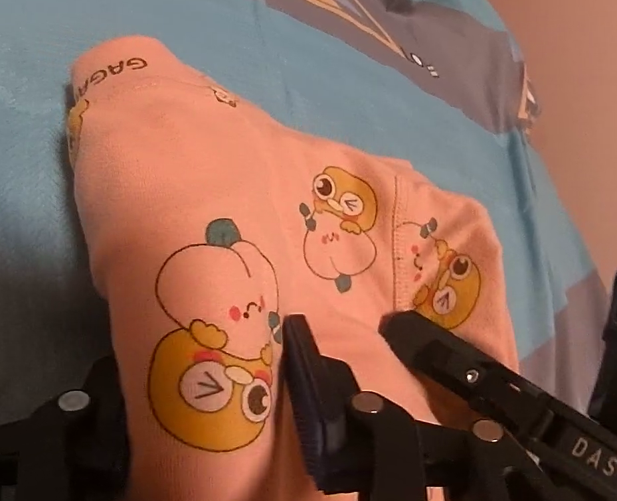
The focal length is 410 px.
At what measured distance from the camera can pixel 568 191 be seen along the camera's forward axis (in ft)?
3.06

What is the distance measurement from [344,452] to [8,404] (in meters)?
0.08

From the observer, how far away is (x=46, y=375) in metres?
0.08

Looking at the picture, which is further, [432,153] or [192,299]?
[432,153]

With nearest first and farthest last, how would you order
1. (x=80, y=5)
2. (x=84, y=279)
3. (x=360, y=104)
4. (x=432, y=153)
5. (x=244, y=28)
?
1. (x=84, y=279)
2. (x=80, y=5)
3. (x=244, y=28)
4. (x=360, y=104)
5. (x=432, y=153)

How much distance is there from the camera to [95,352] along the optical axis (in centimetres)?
9.6

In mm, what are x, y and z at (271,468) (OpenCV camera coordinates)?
(-6, 50, 84)

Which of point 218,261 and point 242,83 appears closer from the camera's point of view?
point 218,261

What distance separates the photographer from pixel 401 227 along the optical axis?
0.17 m

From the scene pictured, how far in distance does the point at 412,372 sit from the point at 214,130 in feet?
0.37

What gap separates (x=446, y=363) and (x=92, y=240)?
0.12m

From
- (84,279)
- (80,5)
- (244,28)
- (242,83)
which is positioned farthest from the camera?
(244,28)

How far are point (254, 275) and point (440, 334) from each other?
89mm

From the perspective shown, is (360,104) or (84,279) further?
(360,104)

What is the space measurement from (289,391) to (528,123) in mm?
672

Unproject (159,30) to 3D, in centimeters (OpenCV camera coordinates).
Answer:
(-6.5, -10.1, 15.9)

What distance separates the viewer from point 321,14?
27.8 centimetres

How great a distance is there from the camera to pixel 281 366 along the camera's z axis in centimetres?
10.0

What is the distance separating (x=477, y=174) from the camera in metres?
0.35

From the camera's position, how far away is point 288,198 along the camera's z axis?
134mm

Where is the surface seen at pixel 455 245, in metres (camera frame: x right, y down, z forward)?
(0.067, -0.001, 0.176)

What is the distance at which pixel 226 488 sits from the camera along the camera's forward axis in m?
0.07

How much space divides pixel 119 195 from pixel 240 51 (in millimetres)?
138
